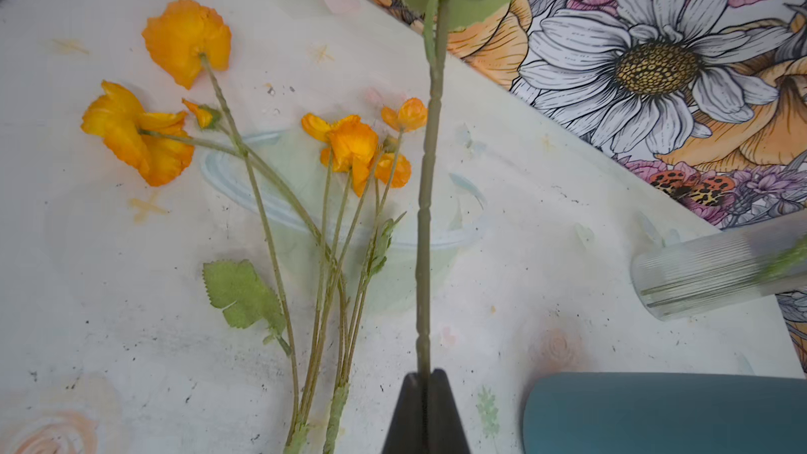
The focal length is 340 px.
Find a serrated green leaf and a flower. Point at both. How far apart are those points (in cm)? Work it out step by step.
Serrated green leaf: pixel (239, 294), depth: about 21.7 cm
Flower: pixel (188, 32), depth: about 25.6 cm
Offset across the image: about 18.5 cm
Depth offset = 25.6 - 21.7 = 3.9 cm
Distance = sqrt(offset across the image^2 + depth offset^2) = sqrt(18.5^2 + 3.9^2) = 18.9 cm
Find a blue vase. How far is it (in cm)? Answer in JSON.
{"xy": [637, 442], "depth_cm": 21.2}
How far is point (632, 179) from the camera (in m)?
0.579
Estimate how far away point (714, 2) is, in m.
0.398
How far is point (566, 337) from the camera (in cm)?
36.6
